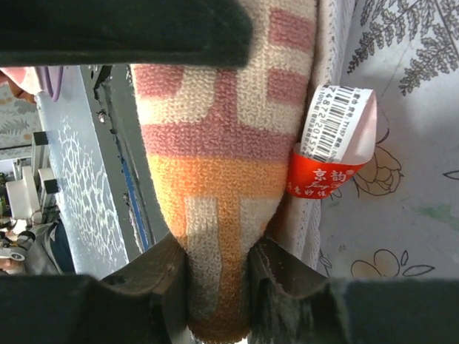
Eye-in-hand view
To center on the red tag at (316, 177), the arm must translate right.
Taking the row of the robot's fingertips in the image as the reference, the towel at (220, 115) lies above it.
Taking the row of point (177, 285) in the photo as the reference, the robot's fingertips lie above it.
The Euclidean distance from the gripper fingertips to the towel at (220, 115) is 73 mm.
